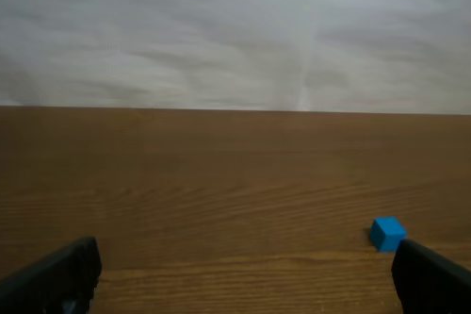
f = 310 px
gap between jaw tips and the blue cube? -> The blue cube is located 289 mm from the end effector's fingertips.
